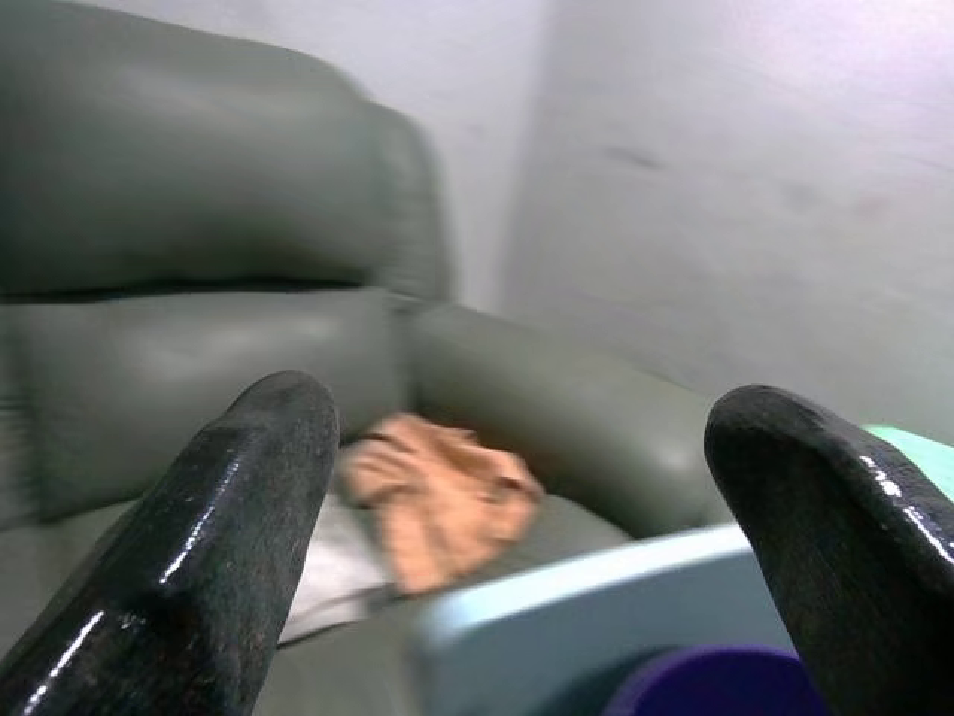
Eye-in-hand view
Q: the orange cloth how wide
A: 19.4 centimeters
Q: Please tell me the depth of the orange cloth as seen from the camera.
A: 77.2 centimeters
